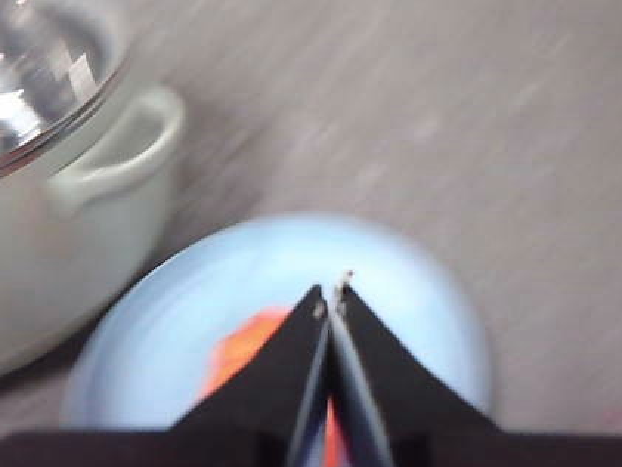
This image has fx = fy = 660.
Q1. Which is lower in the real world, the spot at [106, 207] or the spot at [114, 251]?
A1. The one that's lower is the spot at [114, 251].

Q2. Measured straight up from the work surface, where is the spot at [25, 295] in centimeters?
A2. Relative to the work surface, the height of the spot at [25, 295] is 7.2 cm.

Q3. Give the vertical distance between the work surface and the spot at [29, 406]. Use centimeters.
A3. Measured up from the work surface, the spot at [29, 406] is at 0.0 cm.

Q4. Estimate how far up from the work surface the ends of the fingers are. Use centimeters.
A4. The tool tip's height over the work surface is 21.4 cm.

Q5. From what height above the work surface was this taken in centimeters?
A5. The camera is 32.4 cm above the work surface.

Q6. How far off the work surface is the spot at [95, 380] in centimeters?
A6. Relative to the work surface, the height of the spot at [95, 380] is 1.9 cm.

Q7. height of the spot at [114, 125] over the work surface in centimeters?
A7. The spot at [114, 125] is 12.2 cm above the work surface.

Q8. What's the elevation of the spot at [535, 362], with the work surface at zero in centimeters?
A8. The spot at [535, 362] is 0.0 cm above the work surface.

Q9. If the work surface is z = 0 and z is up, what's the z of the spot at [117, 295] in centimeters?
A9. The spot at [117, 295] is 2.5 cm above the work surface.

